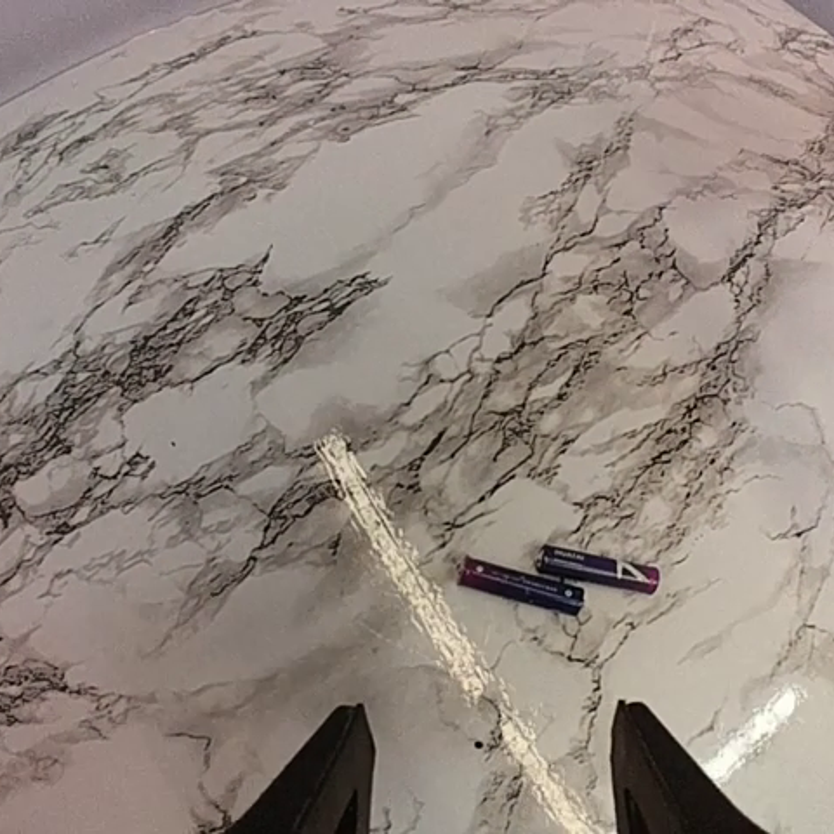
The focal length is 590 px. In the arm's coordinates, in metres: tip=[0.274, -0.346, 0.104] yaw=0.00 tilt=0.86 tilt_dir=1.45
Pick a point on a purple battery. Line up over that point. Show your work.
Purple battery: pixel (565, 563)
Spot straight below the gripper: (453, 711)
Gap right in the image ≈ 0.037 m
Gap up in the image ≈ 0.049 m
Image right, in the arm's axes = (cos(yaw), sin(yaw)) = (cos(0.00), sin(0.00)) = (1.000, 0.000)
Image up, in the arm's axes = (-sin(yaw), cos(yaw)) = (0.000, 1.000)
Move = gap right × image right + gap up × image up = 0.037 × (1.000, 0.000) + 0.049 × (0.000, 1.000) = (0.037, 0.049) m
New position = tip + move = (0.274, -0.346) + (0.037, 0.049) = (0.311, -0.297) m
Length of the move = √(0.037² + 0.049²) = 0.061 m
Lined up to begin with (within 0.02 m)? 0.061 ≥ 0.02, so no
